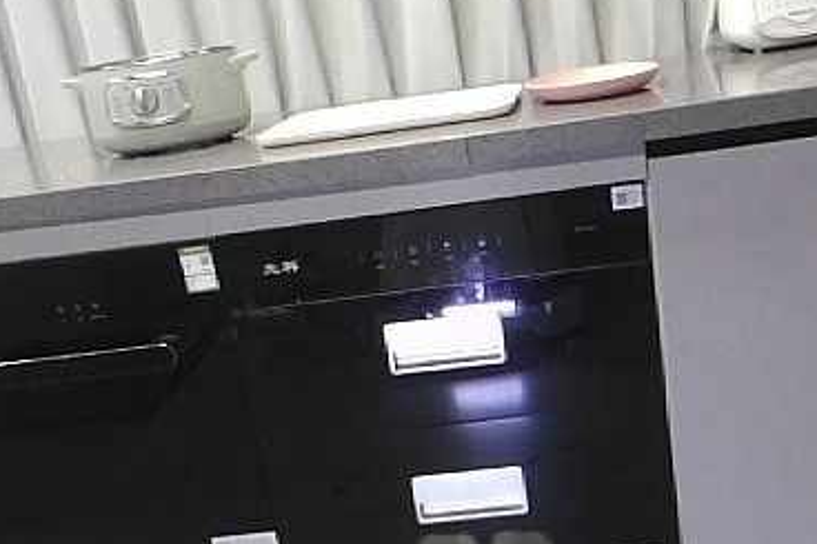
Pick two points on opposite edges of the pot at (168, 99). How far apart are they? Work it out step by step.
Physical size ≈ 23.9 cm
Endpoints: (85, 113), (245, 88)
Apparent size = sqrt((245 - 85)^2 + (113 - 88)^2) = 162 px
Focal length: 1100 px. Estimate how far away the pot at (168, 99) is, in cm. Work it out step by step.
Depth = focal length * physical size / apparent size = 1100 * 23.9 / 162 = 162.3 cm
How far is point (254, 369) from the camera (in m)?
1.552
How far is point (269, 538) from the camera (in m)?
1.645
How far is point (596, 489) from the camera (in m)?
1.587
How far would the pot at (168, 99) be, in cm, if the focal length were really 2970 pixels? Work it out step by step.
Depth = focal length * physical size / apparent size = 2970 * 23.9 / 162 = 438.2 cm
